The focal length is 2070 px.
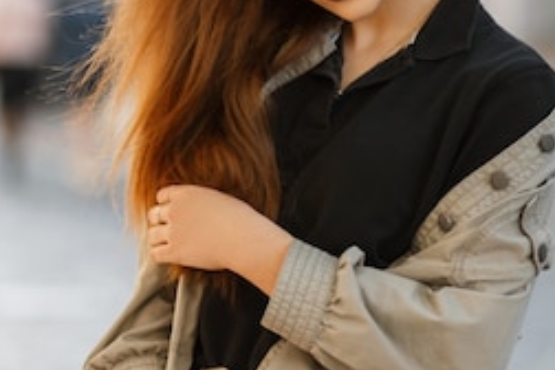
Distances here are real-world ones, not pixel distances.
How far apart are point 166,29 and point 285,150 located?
209 millimetres

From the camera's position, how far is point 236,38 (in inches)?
94.6

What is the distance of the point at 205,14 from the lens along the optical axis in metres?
2.40

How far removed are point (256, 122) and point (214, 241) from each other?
0.16 metres

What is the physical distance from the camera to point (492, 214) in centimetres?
218

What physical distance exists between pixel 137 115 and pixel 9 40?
15.4 m

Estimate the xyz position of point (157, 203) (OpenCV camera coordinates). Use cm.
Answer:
(-14, 2, 237)

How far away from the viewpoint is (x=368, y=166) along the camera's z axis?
2.23 meters

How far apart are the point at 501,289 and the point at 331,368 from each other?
0.65 feet

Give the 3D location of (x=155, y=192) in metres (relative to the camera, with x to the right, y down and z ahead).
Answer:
(-0.14, 0.01, 2.40)

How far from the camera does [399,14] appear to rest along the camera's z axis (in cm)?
232

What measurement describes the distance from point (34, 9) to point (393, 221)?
15605mm

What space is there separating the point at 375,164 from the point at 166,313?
364 mm

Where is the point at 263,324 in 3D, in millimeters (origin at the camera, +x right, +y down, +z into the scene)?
(-15, 148, 2199)

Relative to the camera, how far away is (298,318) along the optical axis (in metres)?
2.15

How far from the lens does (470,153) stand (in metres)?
2.20

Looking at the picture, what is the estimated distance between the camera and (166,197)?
2329 mm

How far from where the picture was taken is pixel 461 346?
2.15m
